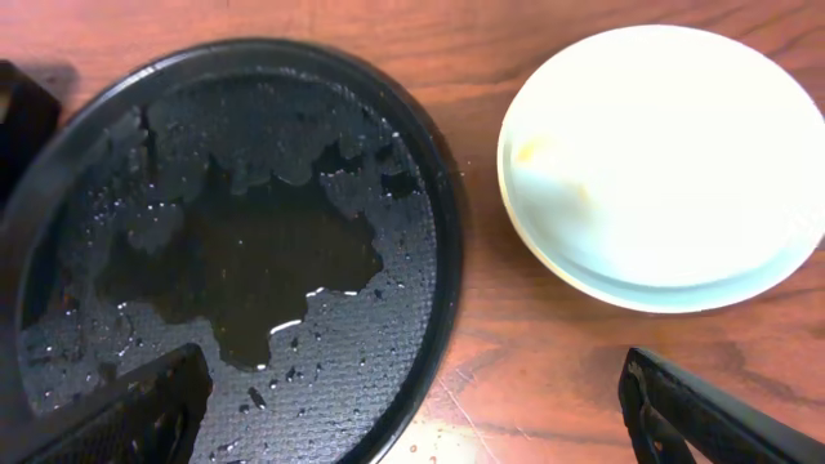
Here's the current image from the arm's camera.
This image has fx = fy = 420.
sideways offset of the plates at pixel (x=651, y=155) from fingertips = 161 millimeters to the right
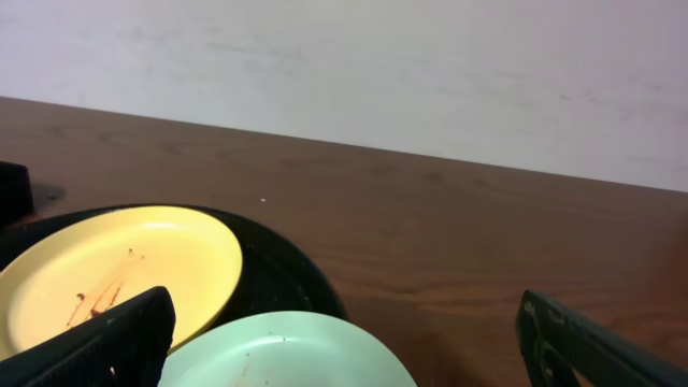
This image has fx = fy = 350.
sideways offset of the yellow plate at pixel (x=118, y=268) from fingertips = 201 millimeters to the left
